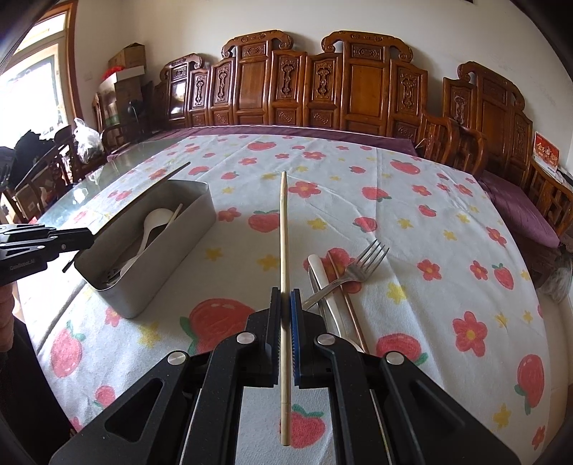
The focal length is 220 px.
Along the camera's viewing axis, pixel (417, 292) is 8.4 in out.
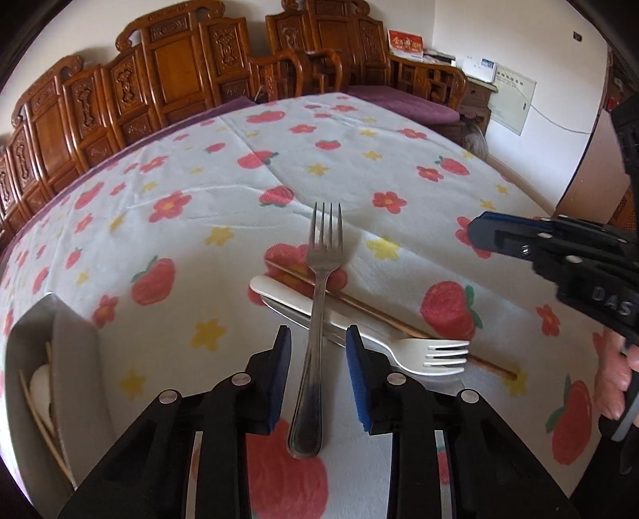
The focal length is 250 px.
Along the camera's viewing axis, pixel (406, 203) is 9.2 in out.
